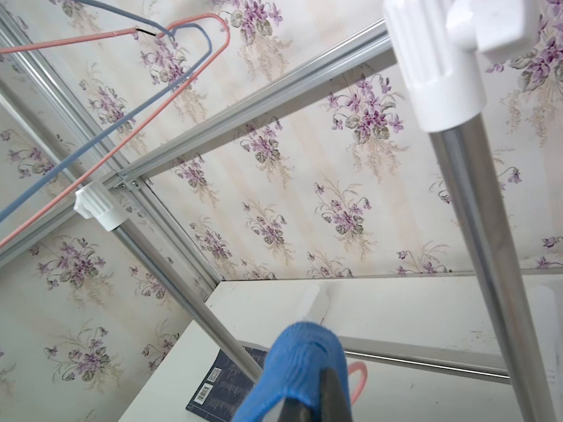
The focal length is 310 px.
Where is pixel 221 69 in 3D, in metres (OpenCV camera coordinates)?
(-0.101, -0.231, 0.556)

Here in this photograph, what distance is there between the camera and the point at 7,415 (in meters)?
0.66

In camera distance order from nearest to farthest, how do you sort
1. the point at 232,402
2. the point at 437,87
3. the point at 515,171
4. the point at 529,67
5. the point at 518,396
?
the point at 437,87, the point at 518,396, the point at 529,67, the point at 515,171, the point at 232,402

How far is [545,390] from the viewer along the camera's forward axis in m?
0.19

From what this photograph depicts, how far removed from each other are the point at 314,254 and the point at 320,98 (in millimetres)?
338

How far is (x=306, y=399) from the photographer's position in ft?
0.26

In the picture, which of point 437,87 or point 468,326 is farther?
point 468,326

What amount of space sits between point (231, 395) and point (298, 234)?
1.045 feet

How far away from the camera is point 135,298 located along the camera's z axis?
0.85m

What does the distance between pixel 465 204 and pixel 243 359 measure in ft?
1.35

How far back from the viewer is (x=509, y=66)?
13.52 inches

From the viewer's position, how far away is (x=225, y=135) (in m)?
0.64

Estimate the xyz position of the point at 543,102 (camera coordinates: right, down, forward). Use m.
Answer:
(0.320, -0.124, 0.344)

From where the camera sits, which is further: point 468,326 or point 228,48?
point 228,48

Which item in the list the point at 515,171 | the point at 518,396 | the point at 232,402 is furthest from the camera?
the point at 232,402

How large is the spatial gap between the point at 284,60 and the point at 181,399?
0.63 m

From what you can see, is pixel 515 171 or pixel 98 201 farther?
pixel 515 171

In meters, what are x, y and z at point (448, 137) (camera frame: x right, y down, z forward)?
(0.071, -0.029, 0.123)

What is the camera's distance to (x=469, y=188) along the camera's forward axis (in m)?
0.13

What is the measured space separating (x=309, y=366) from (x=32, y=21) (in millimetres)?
894

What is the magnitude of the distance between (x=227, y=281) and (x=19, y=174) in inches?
20.58

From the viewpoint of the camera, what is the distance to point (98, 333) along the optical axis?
2.562ft

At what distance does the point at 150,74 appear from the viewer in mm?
639
